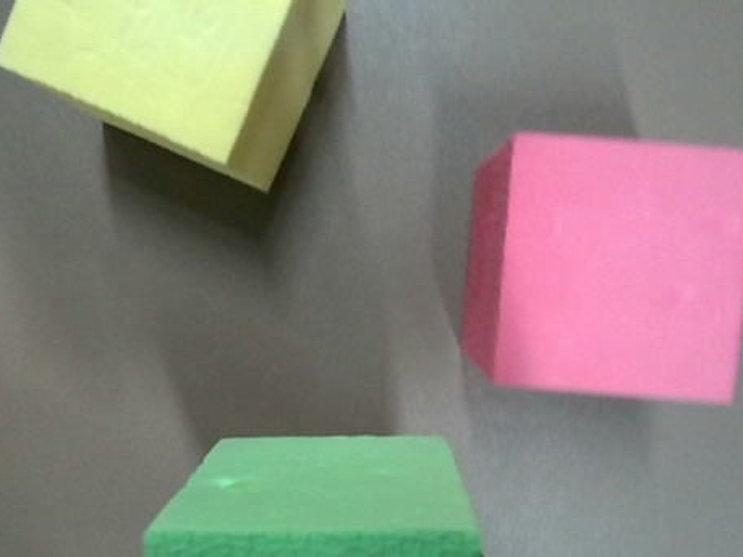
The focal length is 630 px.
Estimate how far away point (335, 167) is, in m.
0.205
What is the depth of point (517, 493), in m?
0.216
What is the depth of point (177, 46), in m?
0.145
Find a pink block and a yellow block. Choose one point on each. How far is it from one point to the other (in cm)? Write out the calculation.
Pink block: pixel (611, 251), depth ≈ 14.6 cm
Yellow block: pixel (186, 39), depth ≈ 14.5 cm
Gap across the image ≈ 11.0 cm
Depth gap = 14.6 - 14.5 = 0.1 cm
Straight-line distance = √(gap across the image² + depth gap²) = √(11.0² + 0.1²) = 11.0 cm
